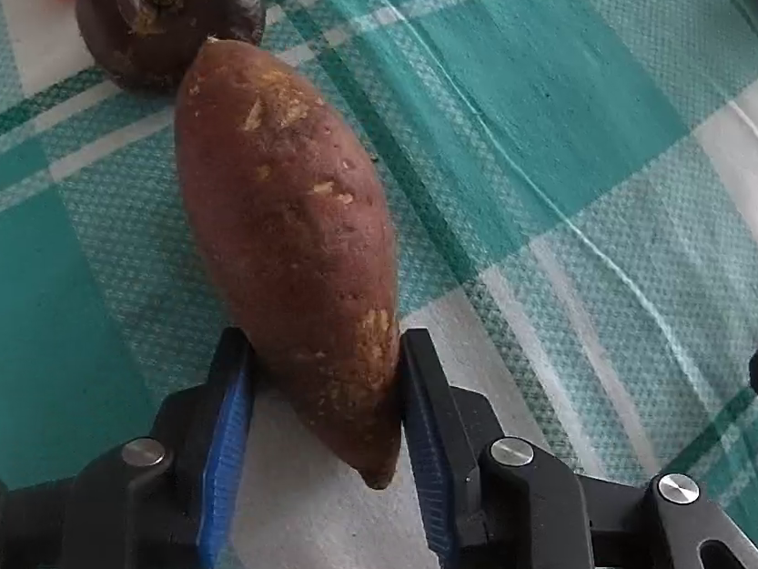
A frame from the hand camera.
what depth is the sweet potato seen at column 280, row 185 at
9.8 cm
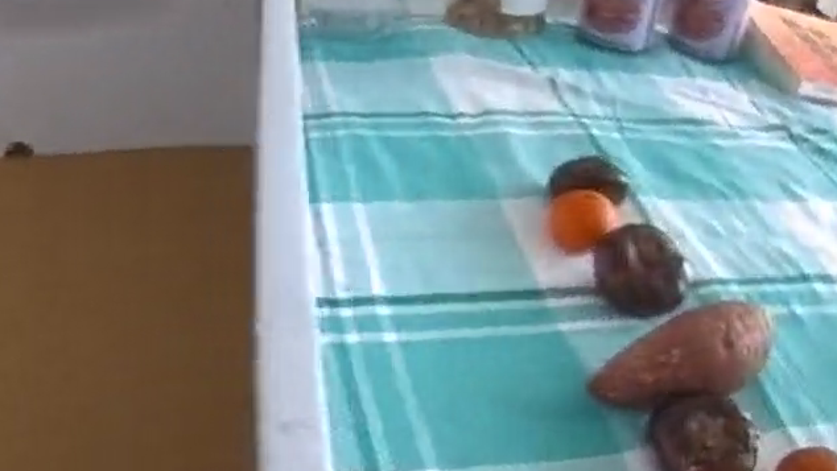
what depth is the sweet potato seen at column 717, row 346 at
32.1 cm
